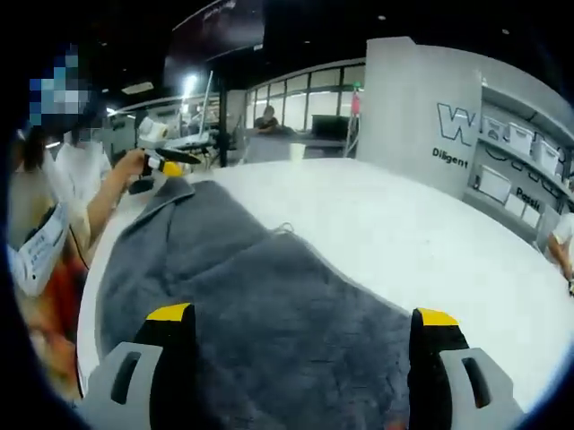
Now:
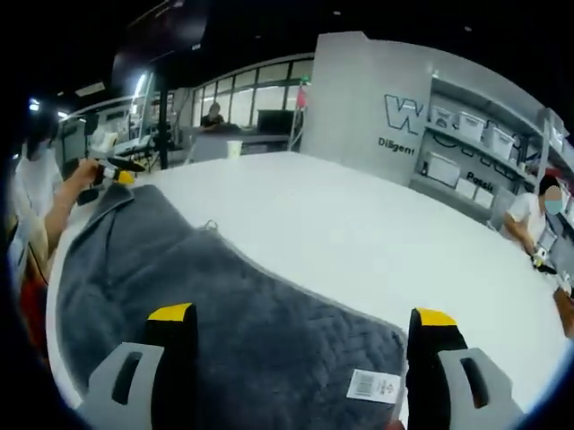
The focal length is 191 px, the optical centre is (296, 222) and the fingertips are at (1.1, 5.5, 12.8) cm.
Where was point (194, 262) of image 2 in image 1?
[274, 266]
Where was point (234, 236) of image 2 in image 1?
[312, 241]
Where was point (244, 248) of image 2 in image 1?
[325, 254]
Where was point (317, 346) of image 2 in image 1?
[396, 357]
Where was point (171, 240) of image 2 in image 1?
[244, 240]
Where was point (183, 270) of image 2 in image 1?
[261, 272]
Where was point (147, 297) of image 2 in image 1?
[214, 297]
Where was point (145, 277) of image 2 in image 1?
[215, 276]
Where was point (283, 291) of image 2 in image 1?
[366, 301]
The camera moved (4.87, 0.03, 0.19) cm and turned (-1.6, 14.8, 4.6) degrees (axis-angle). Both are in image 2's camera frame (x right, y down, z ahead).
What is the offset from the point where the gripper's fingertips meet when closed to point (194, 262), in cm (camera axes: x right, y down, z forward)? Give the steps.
Same point in image 1: (274, 266)
Lens distortion: too large to triangulate
Depth ≈ 22.5 cm
Right of the camera ≈ -13.7 cm
Down from the camera ≈ 5.4 cm
Offset = (right, down, depth) − fingertips = (-13.7, 5.4, 22.5) − (1.1, 5.5, 12.8) = (-14.8, -0.1, 9.7) cm
Between the fingers? no
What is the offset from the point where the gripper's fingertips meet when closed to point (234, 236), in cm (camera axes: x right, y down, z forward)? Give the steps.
Same point in image 1: (312, 241)
Lens distortion: too large to triangulate
Depth ≈ 29.8 cm
Right of the camera ≈ -10.1 cm
Down from the camera ≈ 2.3 cm
Offset = (right, down, depth) − fingertips = (-10.1, 2.3, 29.8) − (1.1, 5.5, 12.8) = (-11.2, -3.2, 17.0) cm
Between the fingers? no
